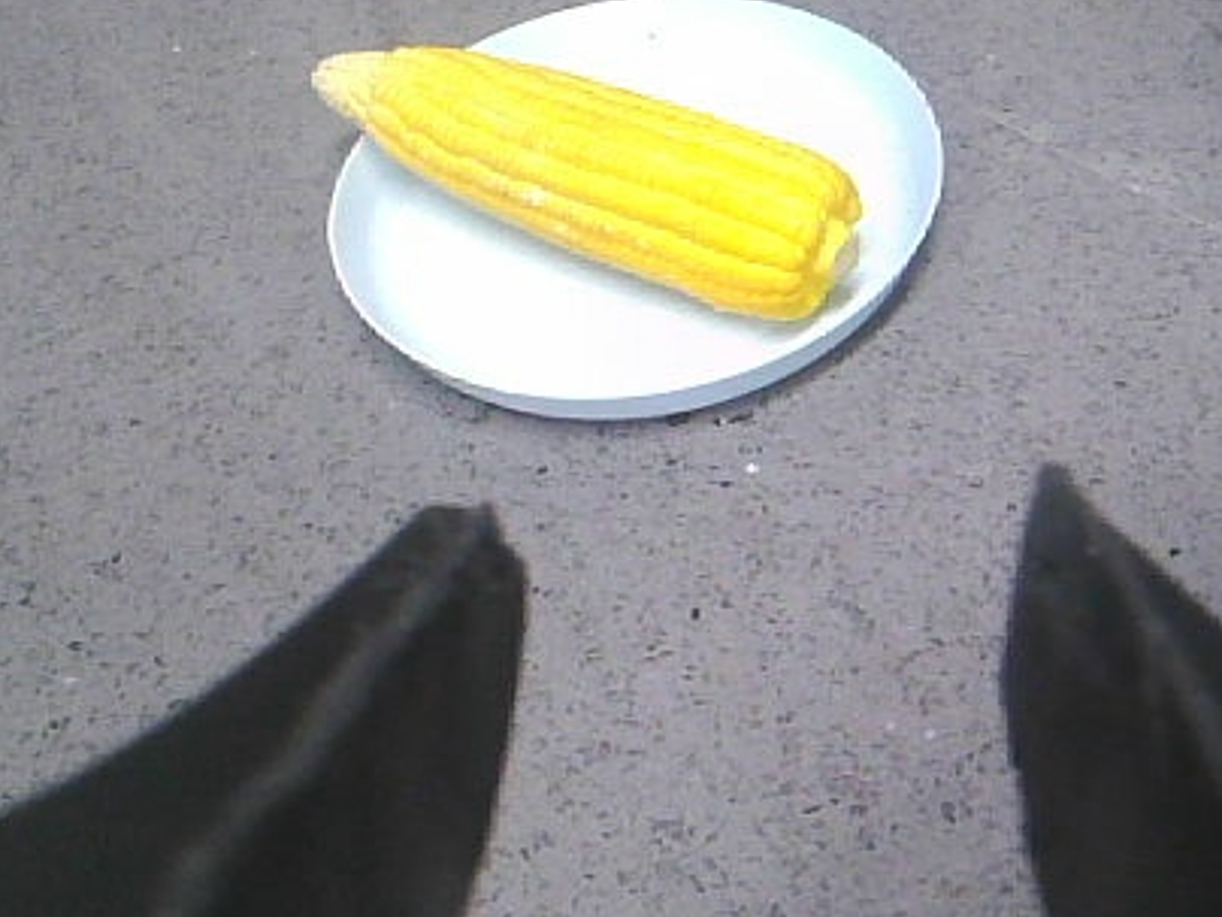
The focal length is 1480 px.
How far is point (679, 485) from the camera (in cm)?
38.1
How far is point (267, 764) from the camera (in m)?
0.079
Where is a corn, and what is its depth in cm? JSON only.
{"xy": [600, 177], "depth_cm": 40.6}
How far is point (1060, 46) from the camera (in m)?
0.505
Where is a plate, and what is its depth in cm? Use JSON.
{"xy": [476, 298], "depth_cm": 43.1}
